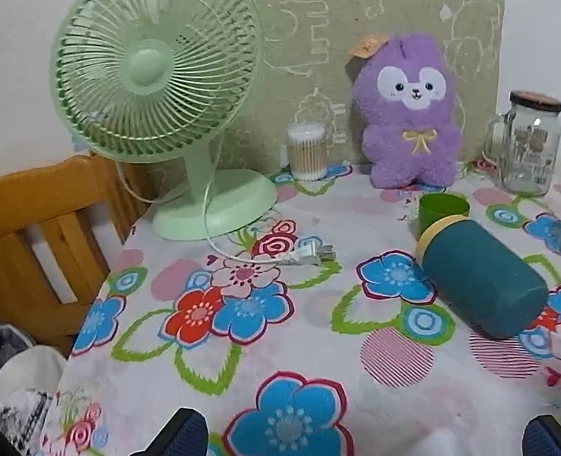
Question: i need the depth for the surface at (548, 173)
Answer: 16.0 in

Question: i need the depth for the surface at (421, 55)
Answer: 17.8 in

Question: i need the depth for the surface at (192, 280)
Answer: 14.7 in

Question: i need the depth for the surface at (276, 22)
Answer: 18.8 in

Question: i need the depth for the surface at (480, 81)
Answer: 19.6 in

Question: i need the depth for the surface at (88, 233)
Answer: 24.3 in

